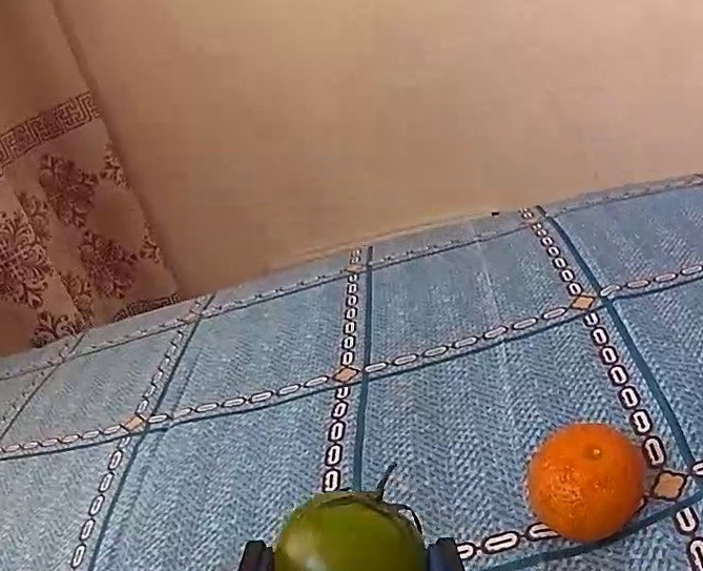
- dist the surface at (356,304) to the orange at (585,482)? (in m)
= 0.229
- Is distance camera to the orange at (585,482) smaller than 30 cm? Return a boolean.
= True
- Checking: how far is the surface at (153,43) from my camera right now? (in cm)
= 98.6
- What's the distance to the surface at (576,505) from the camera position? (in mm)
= 182
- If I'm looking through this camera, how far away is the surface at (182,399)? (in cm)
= 36.1
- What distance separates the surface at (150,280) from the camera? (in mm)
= 1128
